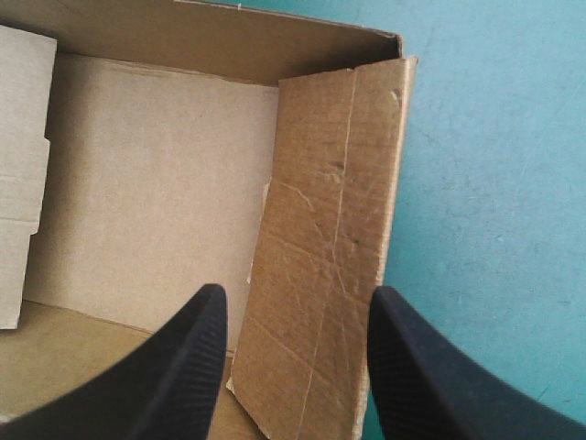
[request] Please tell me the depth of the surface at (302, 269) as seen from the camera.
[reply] About 21.0 cm.
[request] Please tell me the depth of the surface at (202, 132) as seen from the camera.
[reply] About 29.5 cm.
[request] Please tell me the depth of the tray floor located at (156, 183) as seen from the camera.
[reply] About 30.1 cm.
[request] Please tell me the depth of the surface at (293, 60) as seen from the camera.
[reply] About 22.9 cm.
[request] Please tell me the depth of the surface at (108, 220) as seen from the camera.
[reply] About 30.8 cm.
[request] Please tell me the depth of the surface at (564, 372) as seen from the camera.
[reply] About 26.0 cm.
